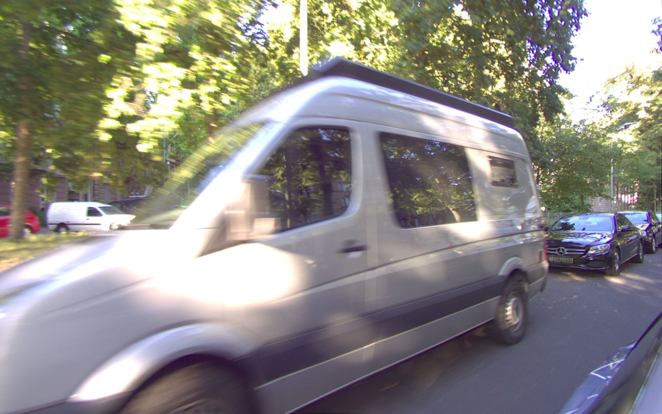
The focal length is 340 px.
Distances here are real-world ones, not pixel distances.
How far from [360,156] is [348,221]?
1.67 ft

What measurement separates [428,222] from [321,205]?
1.14 m

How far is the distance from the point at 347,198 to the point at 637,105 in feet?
149

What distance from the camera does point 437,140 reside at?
10.5 feet

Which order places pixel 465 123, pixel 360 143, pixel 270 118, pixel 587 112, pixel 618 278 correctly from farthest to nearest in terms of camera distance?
pixel 587 112 → pixel 618 278 → pixel 465 123 → pixel 360 143 → pixel 270 118

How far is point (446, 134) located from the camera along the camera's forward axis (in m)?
3.38

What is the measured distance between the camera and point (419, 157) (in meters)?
3.03

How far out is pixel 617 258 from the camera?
25.2 ft

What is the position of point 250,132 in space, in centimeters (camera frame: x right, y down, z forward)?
(-51, -46, 230)

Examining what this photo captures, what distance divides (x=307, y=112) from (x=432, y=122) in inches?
59.0

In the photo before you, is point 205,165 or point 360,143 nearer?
point 360,143

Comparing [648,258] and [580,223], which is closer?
[580,223]

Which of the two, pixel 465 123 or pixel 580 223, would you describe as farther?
pixel 580 223

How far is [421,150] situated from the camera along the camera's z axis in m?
3.07

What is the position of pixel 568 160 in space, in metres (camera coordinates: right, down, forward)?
(11.38, -1.93, 16.11)

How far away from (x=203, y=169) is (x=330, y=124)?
178 centimetres

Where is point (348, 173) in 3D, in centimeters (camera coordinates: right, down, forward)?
(16, -22, 261)

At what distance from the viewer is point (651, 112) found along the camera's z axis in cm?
2959

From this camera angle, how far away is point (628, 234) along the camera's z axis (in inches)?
343

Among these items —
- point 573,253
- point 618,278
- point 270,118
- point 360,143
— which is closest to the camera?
point 270,118

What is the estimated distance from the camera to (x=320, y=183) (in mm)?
2232

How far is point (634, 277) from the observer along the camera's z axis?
727cm

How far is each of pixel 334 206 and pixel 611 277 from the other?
8.05 metres
